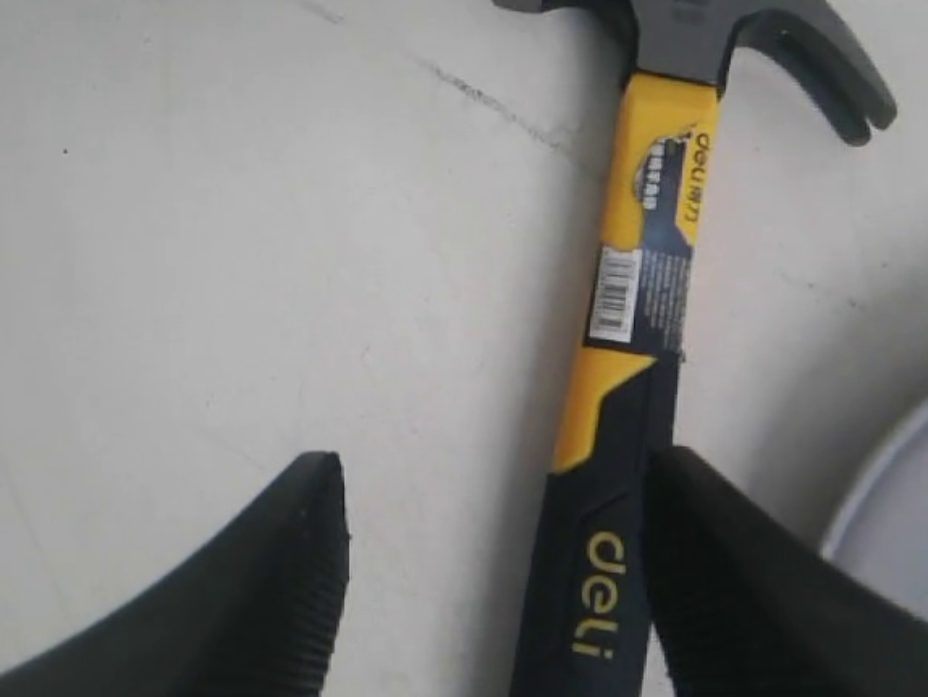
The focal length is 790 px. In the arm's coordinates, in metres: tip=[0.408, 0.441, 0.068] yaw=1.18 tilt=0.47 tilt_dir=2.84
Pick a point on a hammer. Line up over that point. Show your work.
Hammer: pixel (681, 0)
Spot straight below the gripper: (502, 455)
Error right in the picture ≈ 0.043 m
Error up in the picture ≈ 0.115 m
Picture right, in the arm's axes = (cos(yaw), sin(yaw)) = (cos(1.18), sin(1.18)) = (0.381, 0.925)
Picture up, in the arm's axes = (-sin(yaw), cos(yaw)) = (-0.925, 0.381)
Move = error right * picture right + error up * picture up = 0.043 * (0.381, 0.925) + 0.115 * (-0.925, 0.381) = (-0.090, 0.084) m
Goal = tip + move = (0.408, 0.441) + (-0.090, 0.084) = (0.318, 0.525) m
Distance to move = sqrt((-0.090)^2 + 0.084^2) = 0.123 m
Lined up already (within 0.02 m)? 0.123 >= 0.02, so no
